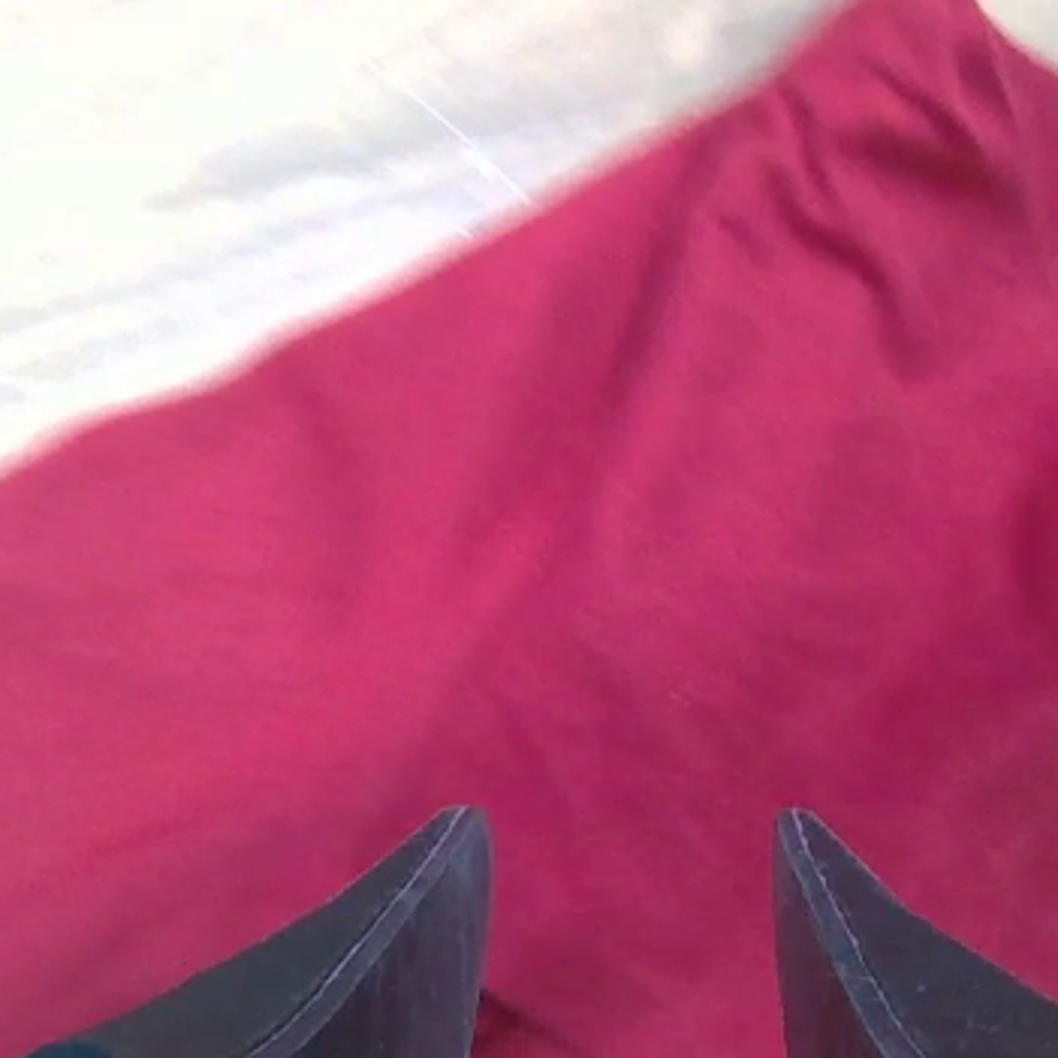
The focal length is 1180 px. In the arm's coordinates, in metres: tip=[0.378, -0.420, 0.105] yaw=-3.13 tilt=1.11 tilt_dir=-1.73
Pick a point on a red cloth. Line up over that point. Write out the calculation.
Red cloth: pixel (752, 492)
Spot straight below the gripper: (516, 871)
Error right in the image ≈ 0.046 m
Error up in the image ≈ 0.077 m
Image right, in the arm's axes = (cos(yaw), sin(yaw)) = (cos(-3.13), sin(-3.13)) = (-1.000, -0.012)
Image up, in the arm's axes = (-sin(yaw), cos(yaw)) = (0.012, -1.000)
Move = error right · image right + error up · image up = 0.046 · (-1.000, -0.012) + 0.077 · (0.012, -1.000) = (-0.045, -0.078) m
Goal = tip + move = (0.378, -0.420) + (-0.045, -0.078) = (0.333, -0.498) m
Length of the move = √((-0.045)² + (-0.078)²) = 0.090 m
Lined up to begin with (within 0.02 m)? 0.090 ≥ 0.02, so no
